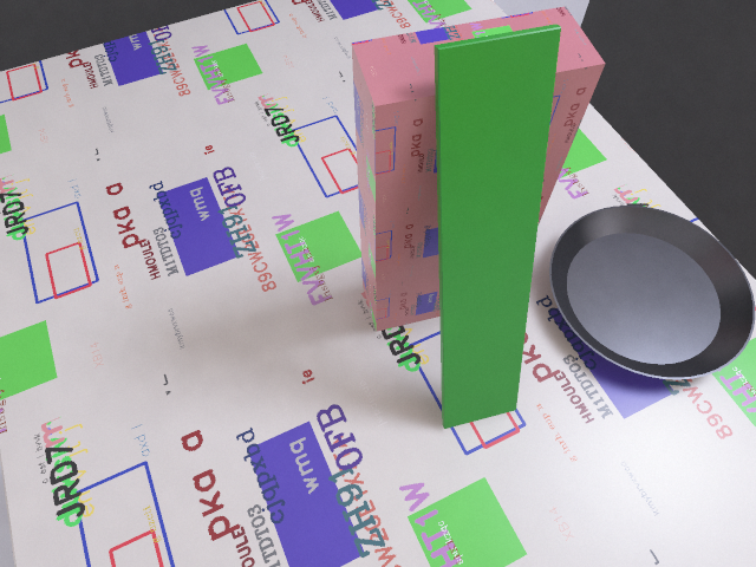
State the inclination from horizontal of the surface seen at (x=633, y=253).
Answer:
0°.
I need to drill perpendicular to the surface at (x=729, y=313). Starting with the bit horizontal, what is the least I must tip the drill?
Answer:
49°.
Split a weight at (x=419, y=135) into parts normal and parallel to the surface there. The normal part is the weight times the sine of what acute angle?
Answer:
0°.
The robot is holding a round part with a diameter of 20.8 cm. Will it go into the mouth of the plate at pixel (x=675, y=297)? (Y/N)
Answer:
N.
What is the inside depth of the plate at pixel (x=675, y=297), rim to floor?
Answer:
1.4 cm.
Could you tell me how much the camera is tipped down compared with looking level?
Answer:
60°.
